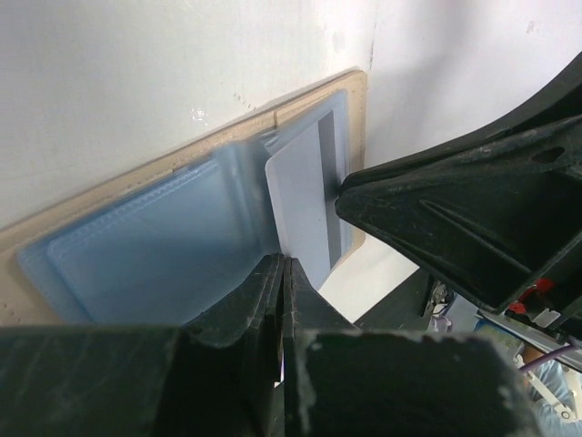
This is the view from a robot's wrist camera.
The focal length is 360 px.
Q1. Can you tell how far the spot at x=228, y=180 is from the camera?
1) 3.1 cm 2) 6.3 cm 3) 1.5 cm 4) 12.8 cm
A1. 4

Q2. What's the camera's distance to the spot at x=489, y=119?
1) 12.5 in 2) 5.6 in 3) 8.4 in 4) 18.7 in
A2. 1

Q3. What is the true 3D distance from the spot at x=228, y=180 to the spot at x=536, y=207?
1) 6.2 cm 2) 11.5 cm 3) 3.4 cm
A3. 2

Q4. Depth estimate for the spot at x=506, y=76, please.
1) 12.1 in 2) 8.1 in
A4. 1

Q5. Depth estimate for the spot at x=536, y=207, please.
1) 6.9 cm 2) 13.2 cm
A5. 2

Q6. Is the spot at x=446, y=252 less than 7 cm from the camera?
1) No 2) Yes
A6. 1

